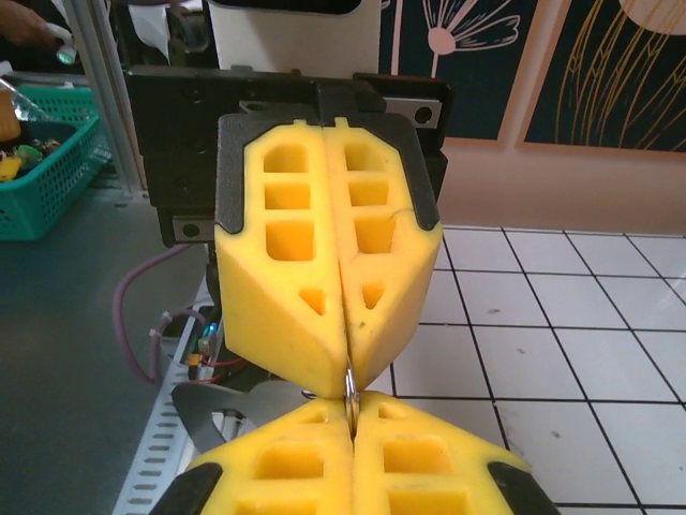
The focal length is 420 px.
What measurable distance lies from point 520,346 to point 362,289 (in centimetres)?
45.4

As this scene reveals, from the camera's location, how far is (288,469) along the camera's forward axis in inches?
2.86

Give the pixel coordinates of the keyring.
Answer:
(349, 384)

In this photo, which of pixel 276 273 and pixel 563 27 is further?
pixel 563 27

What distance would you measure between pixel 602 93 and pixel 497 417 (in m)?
0.500

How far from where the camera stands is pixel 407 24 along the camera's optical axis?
555mm

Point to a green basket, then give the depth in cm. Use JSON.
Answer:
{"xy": [48, 161], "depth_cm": 53.7}

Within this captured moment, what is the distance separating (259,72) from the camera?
12.5cm

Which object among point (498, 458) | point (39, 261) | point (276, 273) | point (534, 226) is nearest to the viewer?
point (498, 458)

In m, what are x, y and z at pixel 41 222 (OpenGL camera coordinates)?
(-0.404, 0.053, -0.562)

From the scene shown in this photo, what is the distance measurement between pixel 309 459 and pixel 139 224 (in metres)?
0.630

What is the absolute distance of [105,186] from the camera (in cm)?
69.4

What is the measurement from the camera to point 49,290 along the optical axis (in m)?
0.509

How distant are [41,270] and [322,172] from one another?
22.70 inches

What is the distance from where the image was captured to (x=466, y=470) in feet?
0.200

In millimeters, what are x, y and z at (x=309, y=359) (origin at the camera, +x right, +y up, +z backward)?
(-7, -19, -84)

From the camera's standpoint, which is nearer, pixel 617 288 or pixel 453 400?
pixel 453 400

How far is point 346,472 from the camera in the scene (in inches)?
2.44

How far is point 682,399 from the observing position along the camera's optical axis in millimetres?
439
